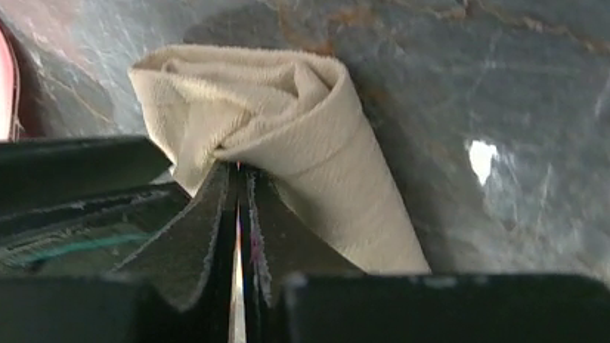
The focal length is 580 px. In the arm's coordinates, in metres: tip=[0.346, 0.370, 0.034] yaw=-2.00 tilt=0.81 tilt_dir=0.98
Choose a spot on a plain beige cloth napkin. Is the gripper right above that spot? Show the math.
Plain beige cloth napkin: at (276, 111)
Where the gripper would land: (293, 127)
Error right in the image: about 0.009 m, ignoring height (the point only appears left of the landing spot because of the viewpoint)
Error up in the image: about 0.026 m
Image right, in the arm's axes = (cos(yaw), sin(yaw)) = (cos(-2.00), sin(-2.00)) = (-0.416, -0.909)
Image up, in the arm's axes = (-sin(yaw), cos(yaw)) = (0.909, -0.416)
Move = error right * image right + error up * image up = 0.009 * (-0.416, -0.909) + 0.026 * (0.909, -0.416) = (0.020, -0.019) m
Target = tip + move = (0.346, 0.370) + (0.020, -0.019) = (0.366, 0.351) m
Length of the move = sqrt(0.020^2 + (-0.019)^2) = 0.028 m
Lined up (within 0.02 m)? 0.028 >= 0.02, so no
